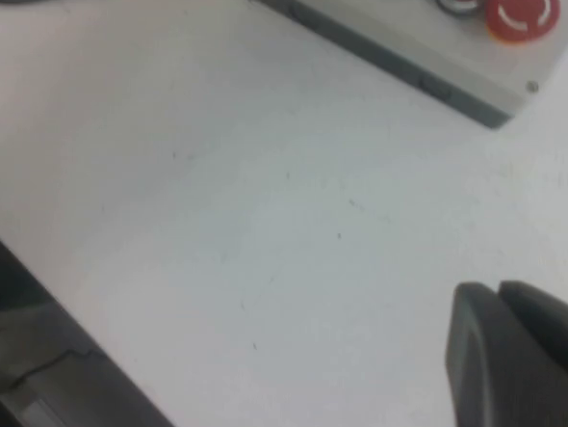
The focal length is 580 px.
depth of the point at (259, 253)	38.7 cm
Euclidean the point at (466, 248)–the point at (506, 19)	14.1 cm
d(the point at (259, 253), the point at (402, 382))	12.2 cm
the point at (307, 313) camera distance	38.0 cm
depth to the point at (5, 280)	39.6 cm
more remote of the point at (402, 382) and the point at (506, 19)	the point at (402, 382)
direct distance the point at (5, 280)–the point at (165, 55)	19.1 cm
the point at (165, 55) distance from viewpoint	41.2 cm
